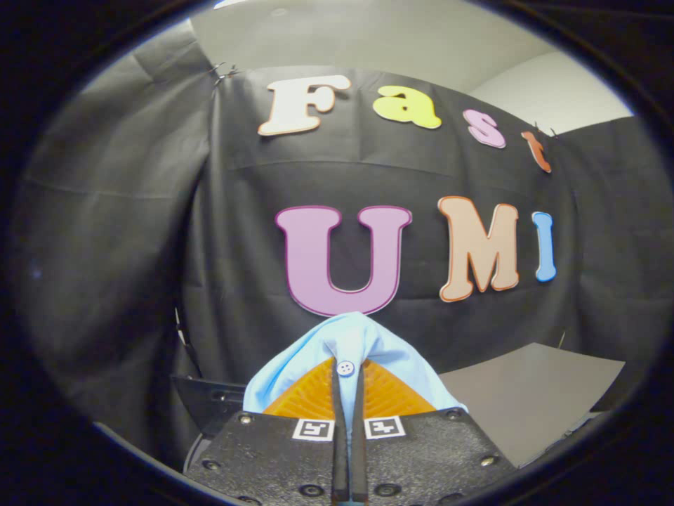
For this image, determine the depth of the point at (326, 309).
51.4 cm

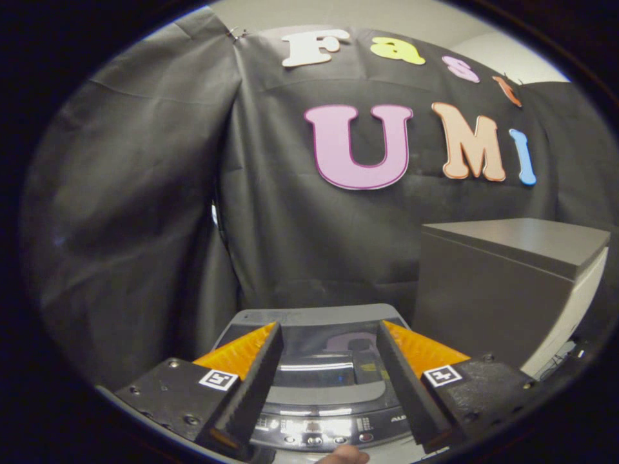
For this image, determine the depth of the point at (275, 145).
55.8 cm

